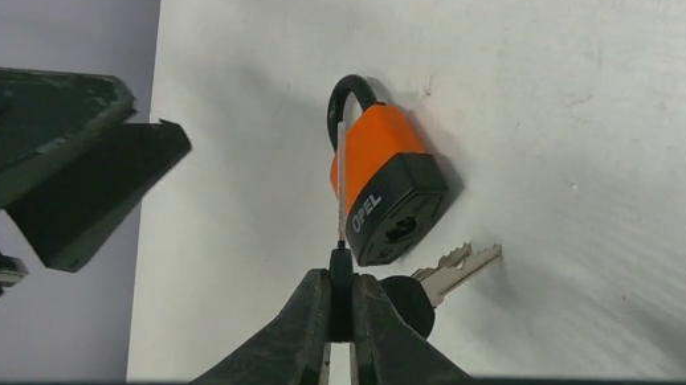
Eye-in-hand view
What lateral offset do the fingertips have to make up to be aligned with the key at (416, 293)? Give it in cm. Answer: 2 to the right
What advance is still needed to bring the fingertips level with the padlock? Give it in cm. Just the number. Answer: 4
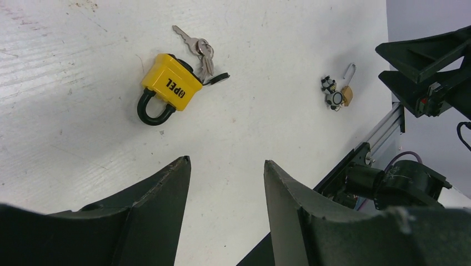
What lateral offset do the fingertips have to make up to be aligned with the padlock at (170, 82)? Give it in cm. Answer: 5 to the left
What advance is still needed to bring the fingertips level with the padlock at (170, 82)? Give it in cm. Just the number. Answer: 9
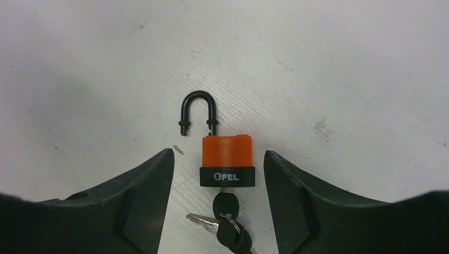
What advance is still needed to bring the fingertips level with the padlock at (228, 169)? Give it in cm. Just the number. Answer: 1
